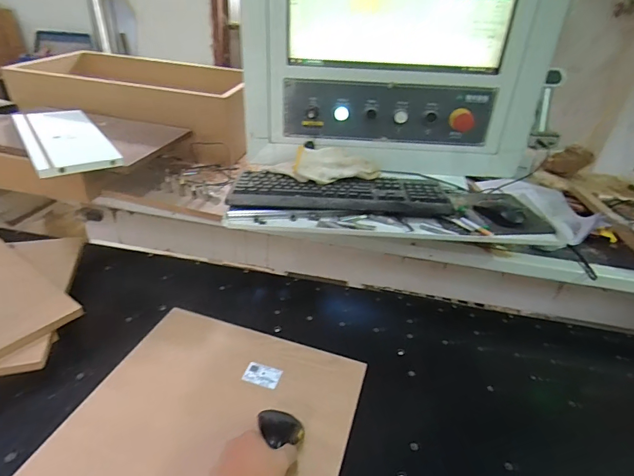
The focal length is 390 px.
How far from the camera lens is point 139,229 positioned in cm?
131.3

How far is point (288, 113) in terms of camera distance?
86.2 cm

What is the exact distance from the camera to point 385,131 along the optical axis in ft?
2.87

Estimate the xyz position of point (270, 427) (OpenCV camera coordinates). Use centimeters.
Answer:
(-6.3, 25.7, 52.9)

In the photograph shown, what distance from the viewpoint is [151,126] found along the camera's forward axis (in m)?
1.04

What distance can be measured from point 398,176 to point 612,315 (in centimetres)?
83.2

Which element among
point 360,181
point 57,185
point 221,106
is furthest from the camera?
point 57,185

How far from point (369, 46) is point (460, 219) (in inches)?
15.90

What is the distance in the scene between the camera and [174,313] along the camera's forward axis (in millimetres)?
777

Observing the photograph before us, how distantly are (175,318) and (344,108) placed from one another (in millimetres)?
561

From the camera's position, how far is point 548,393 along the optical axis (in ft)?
2.29

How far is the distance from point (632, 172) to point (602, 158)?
0.651 ft

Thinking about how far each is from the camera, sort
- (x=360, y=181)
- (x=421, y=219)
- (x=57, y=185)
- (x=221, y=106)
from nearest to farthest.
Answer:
(x=421, y=219) → (x=360, y=181) → (x=221, y=106) → (x=57, y=185)

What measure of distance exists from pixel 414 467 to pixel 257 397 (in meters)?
0.29

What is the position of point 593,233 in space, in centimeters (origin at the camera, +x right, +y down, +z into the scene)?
(64.0, -1.1, 90.0)

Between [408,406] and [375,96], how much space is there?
0.62 m

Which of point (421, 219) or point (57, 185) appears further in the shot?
point (57, 185)

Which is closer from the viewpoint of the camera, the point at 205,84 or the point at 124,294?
the point at 124,294

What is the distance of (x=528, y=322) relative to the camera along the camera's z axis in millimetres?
875

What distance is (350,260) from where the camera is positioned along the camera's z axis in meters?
1.26

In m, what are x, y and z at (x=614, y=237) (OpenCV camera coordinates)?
(0.656, -0.002, 0.859)

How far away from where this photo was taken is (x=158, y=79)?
138.0cm

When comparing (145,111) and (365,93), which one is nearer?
(365,93)
